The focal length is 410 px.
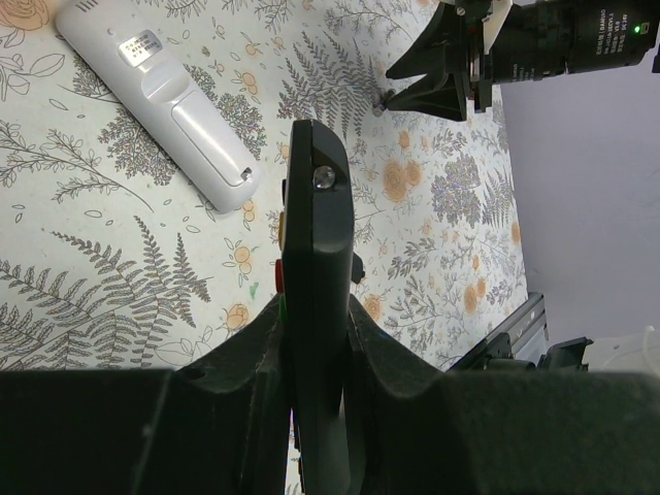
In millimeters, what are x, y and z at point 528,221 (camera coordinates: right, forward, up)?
(380, 740, 55)

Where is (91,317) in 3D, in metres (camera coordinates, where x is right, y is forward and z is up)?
(-0.124, 0.216, -0.036)

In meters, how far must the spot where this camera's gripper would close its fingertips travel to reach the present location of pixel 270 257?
0.163

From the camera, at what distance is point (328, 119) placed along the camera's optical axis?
14.32 inches

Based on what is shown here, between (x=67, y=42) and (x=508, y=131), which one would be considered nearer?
(x=67, y=42)

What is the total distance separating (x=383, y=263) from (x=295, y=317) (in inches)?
13.19

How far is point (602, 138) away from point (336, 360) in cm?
74.2

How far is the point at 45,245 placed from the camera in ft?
0.667

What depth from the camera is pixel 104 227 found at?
224 mm

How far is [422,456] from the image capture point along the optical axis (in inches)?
1.38

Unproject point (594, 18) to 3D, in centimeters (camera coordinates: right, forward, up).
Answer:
(19.7, 28.9, 16.8)

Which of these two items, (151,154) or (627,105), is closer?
(151,154)

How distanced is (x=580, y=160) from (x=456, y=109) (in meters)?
0.418

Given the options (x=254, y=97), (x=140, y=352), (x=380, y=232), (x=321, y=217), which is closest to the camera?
(x=321, y=217)

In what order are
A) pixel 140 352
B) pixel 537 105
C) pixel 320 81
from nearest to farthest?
pixel 140 352, pixel 320 81, pixel 537 105

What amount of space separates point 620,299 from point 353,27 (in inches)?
24.73

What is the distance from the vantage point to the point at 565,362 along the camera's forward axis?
47.0 cm

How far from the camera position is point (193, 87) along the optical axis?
0.246m

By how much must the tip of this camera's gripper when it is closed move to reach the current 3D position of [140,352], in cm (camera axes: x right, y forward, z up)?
(-10.4, 8.4, -4.1)

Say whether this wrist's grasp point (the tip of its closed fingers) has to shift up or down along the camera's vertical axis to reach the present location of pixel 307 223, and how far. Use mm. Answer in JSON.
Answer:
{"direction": "up", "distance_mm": 23}

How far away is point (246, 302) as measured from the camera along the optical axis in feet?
0.949

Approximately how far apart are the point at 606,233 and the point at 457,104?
1.531 ft

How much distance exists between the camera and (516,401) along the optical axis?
3.2 cm

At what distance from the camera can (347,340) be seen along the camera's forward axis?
0.096 metres

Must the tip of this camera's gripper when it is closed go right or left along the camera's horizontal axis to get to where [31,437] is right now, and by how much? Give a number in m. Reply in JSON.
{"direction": "left", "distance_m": 0.021}

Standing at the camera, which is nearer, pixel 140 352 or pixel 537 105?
pixel 140 352

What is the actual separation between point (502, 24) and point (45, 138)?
0.309 metres
